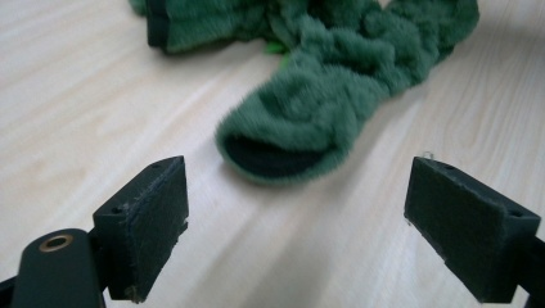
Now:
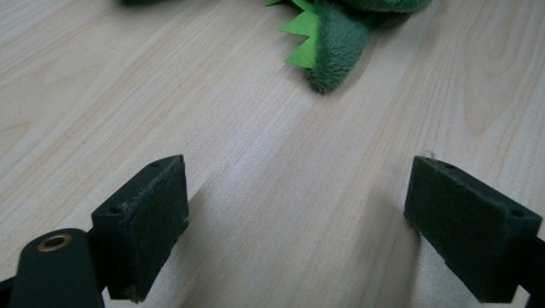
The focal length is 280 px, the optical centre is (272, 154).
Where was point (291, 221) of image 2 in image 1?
[296, 276]
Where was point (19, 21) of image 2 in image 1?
[76, 73]
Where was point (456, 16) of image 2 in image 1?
[440, 105]
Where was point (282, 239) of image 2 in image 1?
[288, 291]
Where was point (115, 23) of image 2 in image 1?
[157, 83]
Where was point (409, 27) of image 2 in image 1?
[401, 112]
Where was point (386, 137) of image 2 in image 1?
[375, 210]
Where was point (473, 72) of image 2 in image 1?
[449, 158]
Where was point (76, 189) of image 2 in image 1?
hidden
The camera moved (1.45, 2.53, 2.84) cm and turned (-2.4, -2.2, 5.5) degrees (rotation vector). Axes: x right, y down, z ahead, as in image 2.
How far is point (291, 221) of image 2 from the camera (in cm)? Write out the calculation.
Match in image 1: (296, 276)
Lens distortion: small
With the camera's turn undone = (296, 276) rotated by (2.4, 2.2, -5.5) degrees = (317, 260)
Shift in y = 260 - 221 = 39 px
Pixels from centre = 260 - 154 = 106 px
Depth = (focal length * move down - pixels from centre * move ahead) / shift = (280 * 2.53 - 106 * 2.84) / 39 = (708.4 - 301.04) / 39 = 407.36 / 39 = 10.4 cm
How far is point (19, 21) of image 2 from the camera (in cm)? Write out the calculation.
Match in image 1: (76, 73)
Lens distortion: small
With the camera's turn undone = (76, 73) rotated by (2.4, 2.2, -5.5) degrees = (82, 81)
Shift in x = 82 - 19 = 63 px
Pixels from centre = 82 - 272 = -190 px
Depth = (focal length * move right - pixels from centre * move ahead) / shift = (280 * 1.45 - (-190) * 2.84) / 63 = (406 - (-539.6)) / 63 = 945.6 / 63 = 15.0 cm
